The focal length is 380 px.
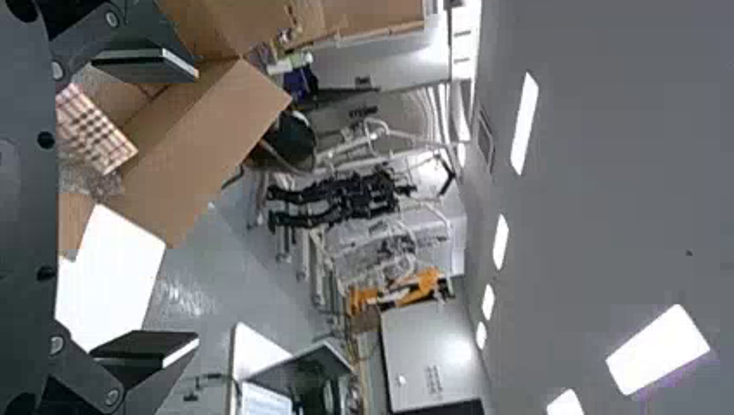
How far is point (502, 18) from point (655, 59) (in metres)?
2.292

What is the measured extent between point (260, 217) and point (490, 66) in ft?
11.154

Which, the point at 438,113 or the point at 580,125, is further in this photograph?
the point at 438,113

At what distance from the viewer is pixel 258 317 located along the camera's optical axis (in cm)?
286.3

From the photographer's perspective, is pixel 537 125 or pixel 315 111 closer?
pixel 537 125

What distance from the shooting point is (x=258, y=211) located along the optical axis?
120.70 inches

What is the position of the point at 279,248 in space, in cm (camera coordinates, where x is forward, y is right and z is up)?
(355.7, -87.6, -40.0)

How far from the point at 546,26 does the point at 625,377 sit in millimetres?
2918

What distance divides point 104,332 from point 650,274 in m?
2.964

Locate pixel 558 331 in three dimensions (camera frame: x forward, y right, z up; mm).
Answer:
(4017, 2001, -1349)

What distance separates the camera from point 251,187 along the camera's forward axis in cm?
326.4

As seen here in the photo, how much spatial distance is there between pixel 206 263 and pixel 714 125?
9.391 ft

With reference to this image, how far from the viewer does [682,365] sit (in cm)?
223.3

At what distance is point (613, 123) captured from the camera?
8.564ft

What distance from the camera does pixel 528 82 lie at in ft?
12.209

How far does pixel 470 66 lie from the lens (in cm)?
494.9

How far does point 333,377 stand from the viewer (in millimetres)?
1204

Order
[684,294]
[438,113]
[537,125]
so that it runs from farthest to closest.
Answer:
[438,113]
[537,125]
[684,294]

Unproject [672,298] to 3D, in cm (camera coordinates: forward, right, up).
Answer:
(228.8, 184.5, -56.9)

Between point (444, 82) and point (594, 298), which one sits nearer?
point (594, 298)

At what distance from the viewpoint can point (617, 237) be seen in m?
2.754

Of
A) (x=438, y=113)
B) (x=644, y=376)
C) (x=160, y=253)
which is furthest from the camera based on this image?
(x=438, y=113)

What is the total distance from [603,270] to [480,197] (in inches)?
126.63
